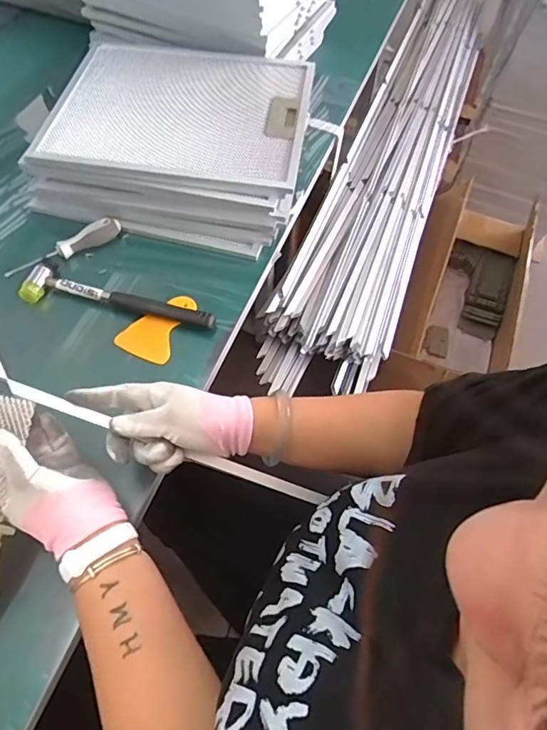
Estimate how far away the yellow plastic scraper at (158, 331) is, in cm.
61.3
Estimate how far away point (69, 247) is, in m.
0.64
